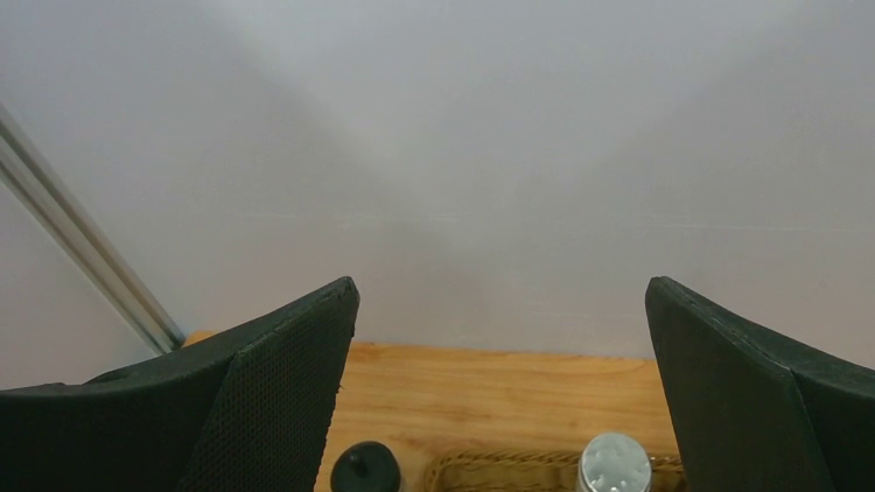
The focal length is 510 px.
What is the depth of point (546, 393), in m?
0.635
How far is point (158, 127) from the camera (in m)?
0.500
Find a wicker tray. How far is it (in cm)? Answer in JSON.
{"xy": [464, 470], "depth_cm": 52.5}
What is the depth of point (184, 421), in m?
0.067
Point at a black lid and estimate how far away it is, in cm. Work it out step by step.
Pixel: (376, 463)
Opposite edges: (333, 467), (398, 467)
Size in the image = 398 − 333 = 65 px
Physical size ≈ 6.1 cm
Depth = focal length × physical size / size in the image = 510 × 6.1 / 65 = 47.9 cm
